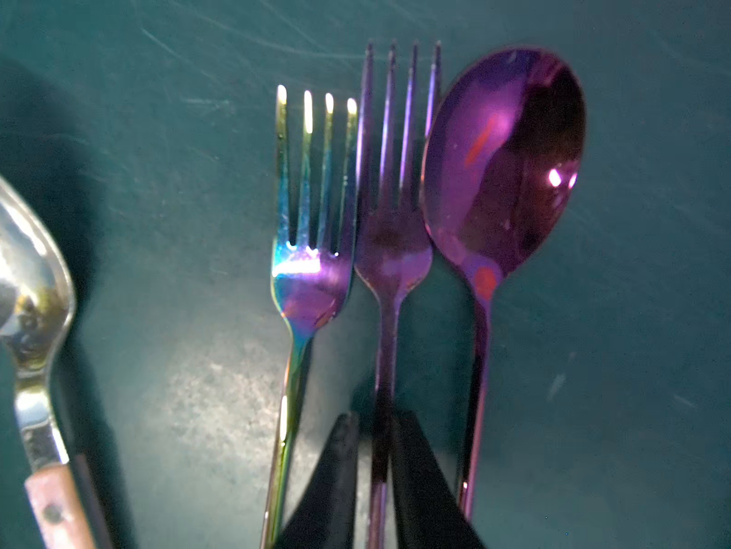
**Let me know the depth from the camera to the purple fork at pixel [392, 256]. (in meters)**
roughly 0.090 m

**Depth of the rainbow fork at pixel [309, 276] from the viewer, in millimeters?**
roughly 91 mm

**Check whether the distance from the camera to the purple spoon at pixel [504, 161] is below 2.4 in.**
no

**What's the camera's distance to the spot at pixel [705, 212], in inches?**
roughly 3.6 in

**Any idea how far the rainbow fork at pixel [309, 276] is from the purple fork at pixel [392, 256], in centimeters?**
roughly 2.5 cm

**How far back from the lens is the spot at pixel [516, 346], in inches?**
roughly 3.8 in

